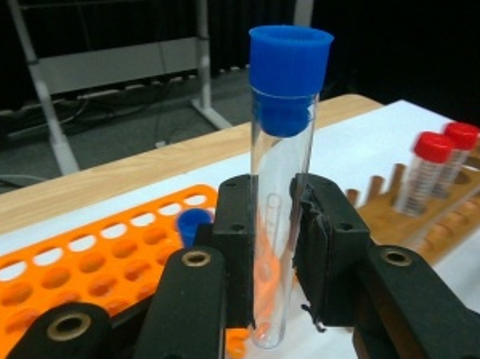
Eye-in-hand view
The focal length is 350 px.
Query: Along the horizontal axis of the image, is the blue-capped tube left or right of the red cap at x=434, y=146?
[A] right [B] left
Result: B
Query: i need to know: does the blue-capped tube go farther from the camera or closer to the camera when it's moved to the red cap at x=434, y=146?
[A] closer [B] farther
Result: B
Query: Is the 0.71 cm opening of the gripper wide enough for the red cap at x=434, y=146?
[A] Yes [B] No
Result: B
